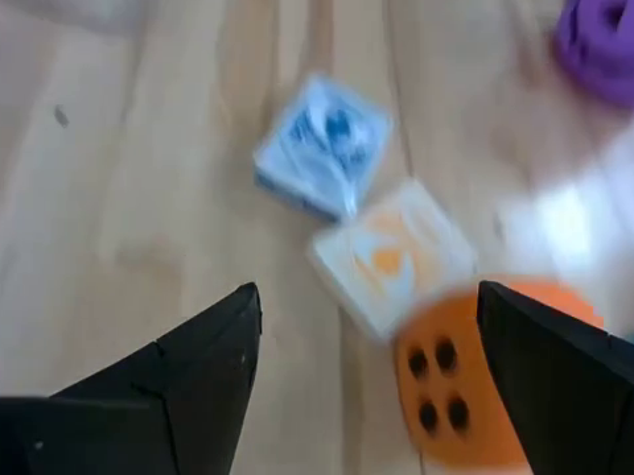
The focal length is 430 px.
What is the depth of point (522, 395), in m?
0.09
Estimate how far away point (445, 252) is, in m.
0.27
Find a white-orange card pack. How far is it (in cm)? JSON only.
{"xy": [396, 255], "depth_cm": 25.5}
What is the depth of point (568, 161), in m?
0.39
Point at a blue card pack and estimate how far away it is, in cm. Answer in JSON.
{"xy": [317, 157], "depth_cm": 26.6}
